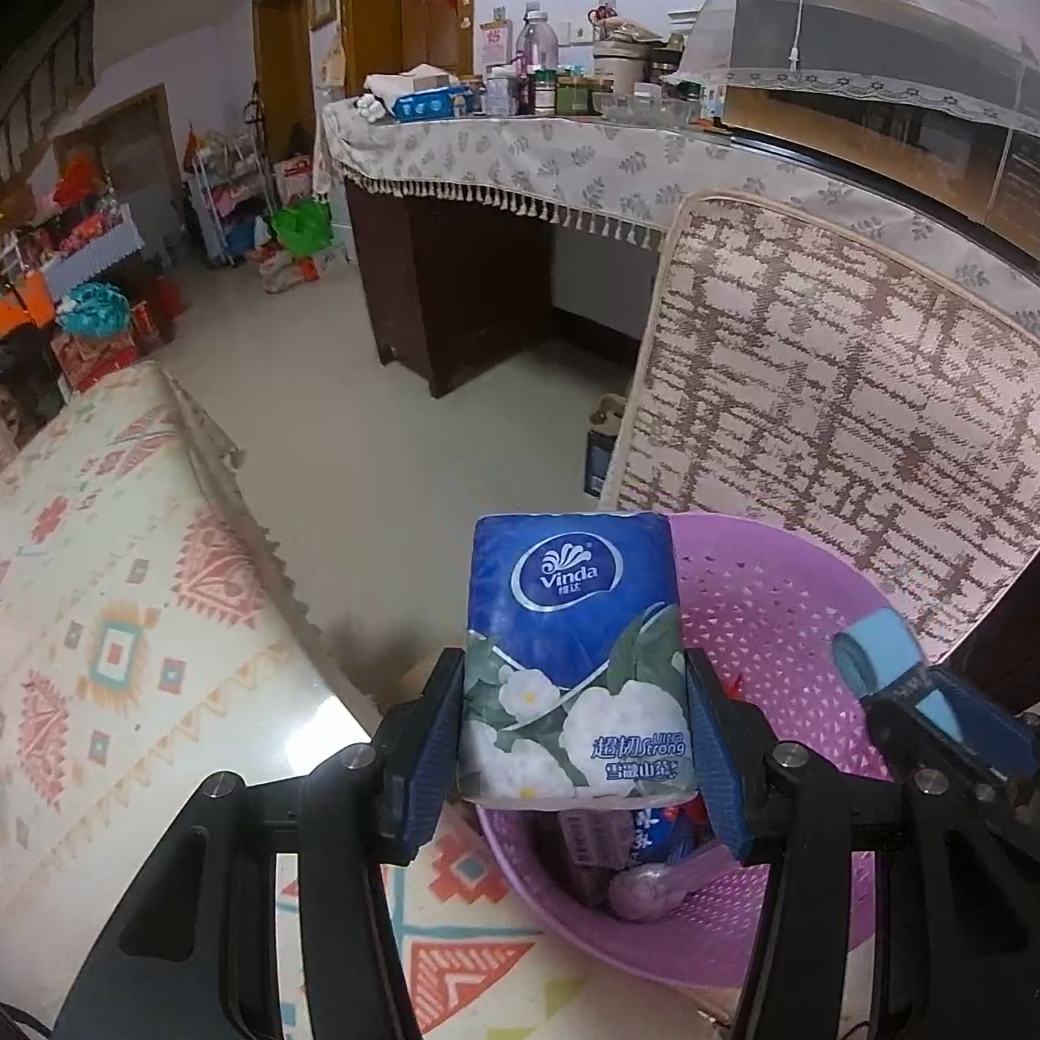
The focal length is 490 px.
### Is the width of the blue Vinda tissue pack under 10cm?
yes

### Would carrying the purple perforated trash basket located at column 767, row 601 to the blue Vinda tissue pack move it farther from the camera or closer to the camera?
closer

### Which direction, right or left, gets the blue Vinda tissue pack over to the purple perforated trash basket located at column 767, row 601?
right

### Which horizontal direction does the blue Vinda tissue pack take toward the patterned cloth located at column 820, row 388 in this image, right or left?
right

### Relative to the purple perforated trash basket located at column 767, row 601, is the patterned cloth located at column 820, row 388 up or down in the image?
up

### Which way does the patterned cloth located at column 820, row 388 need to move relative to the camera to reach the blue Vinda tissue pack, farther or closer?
closer

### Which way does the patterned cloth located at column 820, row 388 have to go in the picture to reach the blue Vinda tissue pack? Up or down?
down

